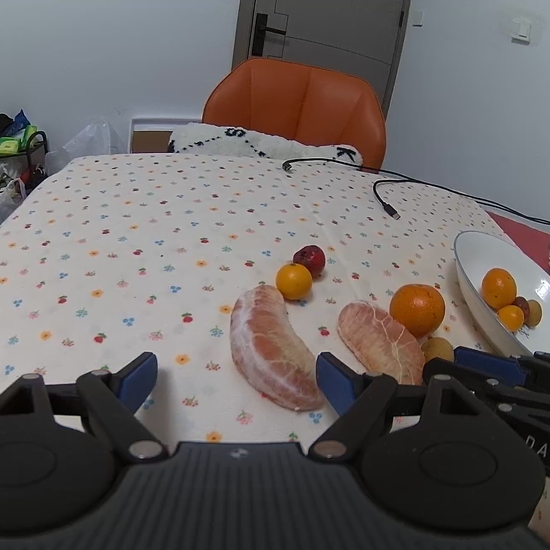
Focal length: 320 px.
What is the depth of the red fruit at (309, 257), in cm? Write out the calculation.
Real size: about 2.2 cm
Edges: (300, 250), (323, 268)
Apparent size = sqrt((323 - 300)^2 + (268 - 250)^2) = 29 px
Distance = focal length * real size / apparent size = 320 * 2.2 / 29 = 24.3 cm
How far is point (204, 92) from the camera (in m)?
1.37
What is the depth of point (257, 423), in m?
0.15
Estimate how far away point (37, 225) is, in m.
0.26
